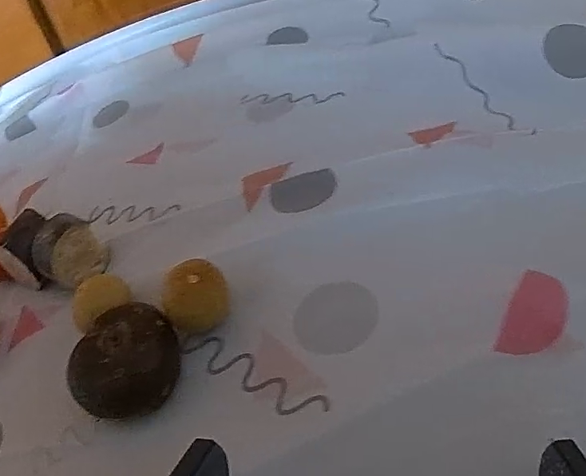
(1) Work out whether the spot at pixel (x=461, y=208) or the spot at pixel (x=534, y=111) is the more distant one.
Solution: The spot at pixel (x=534, y=111).
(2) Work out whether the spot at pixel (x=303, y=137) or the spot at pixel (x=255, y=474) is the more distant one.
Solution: The spot at pixel (x=303, y=137).
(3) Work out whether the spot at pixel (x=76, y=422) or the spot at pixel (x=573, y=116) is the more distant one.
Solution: The spot at pixel (x=573, y=116).
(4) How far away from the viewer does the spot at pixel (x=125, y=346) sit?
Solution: 160 mm.
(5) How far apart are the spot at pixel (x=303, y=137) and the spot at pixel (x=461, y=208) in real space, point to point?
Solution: 101 mm.
